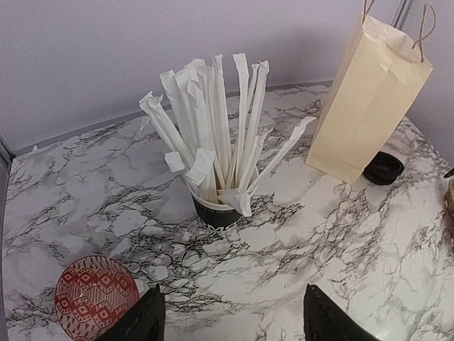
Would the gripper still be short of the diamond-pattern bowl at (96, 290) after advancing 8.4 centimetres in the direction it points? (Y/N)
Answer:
Y
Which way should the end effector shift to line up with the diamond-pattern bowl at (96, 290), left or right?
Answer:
left
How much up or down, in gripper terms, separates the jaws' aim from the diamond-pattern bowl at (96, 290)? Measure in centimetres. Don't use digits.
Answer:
seventeen centimetres down
